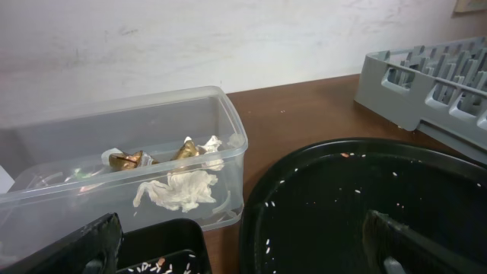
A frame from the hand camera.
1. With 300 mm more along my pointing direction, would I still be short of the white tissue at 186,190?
no
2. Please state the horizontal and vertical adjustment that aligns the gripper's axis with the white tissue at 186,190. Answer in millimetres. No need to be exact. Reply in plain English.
It's 62 mm left and 99 mm down.
